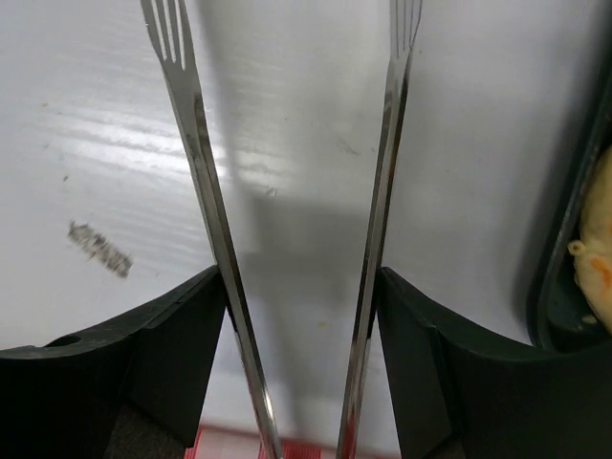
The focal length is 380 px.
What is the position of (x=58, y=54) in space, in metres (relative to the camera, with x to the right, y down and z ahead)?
(-0.100, -0.068, 0.145)

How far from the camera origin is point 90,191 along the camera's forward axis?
156mm

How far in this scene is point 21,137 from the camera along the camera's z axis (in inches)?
5.94

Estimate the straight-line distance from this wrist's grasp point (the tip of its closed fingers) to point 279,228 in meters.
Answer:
0.023

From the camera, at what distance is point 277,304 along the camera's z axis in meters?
0.167

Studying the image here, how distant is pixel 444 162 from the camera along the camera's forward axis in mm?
157

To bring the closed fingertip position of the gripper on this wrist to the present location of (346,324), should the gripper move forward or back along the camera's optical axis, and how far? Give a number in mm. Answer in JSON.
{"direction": "forward", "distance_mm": 20}

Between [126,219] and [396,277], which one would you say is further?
[126,219]

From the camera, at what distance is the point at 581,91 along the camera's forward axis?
0.152m

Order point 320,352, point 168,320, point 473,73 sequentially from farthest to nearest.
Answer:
point 320,352, point 473,73, point 168,320

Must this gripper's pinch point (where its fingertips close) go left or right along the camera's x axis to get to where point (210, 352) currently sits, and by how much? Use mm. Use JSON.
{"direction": "left", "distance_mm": 30}

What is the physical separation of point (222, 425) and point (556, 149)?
194 mm

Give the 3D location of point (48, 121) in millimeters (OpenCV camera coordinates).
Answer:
(-108, -42, 150)

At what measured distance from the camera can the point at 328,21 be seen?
0.145 meters

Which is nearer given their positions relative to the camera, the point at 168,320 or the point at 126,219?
the point at 168,320

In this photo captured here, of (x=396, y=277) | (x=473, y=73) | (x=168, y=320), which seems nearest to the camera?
(x=168, y=320)

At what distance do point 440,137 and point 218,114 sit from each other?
0.299 ft

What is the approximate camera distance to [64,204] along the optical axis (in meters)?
0.156

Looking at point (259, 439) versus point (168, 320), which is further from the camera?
point (259, 439)

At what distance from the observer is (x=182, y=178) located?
15.6 cm

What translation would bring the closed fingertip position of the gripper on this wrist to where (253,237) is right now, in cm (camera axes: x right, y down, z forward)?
(-2.0, -1.4, 1.2)

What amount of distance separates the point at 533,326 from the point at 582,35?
121mm

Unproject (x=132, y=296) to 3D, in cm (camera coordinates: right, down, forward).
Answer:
(-8.0, 3.1, 16.4)

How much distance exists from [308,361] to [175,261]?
0.075 meters

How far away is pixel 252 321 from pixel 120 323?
8.4cm

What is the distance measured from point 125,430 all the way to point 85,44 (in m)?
0.142

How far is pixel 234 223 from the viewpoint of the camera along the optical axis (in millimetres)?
159
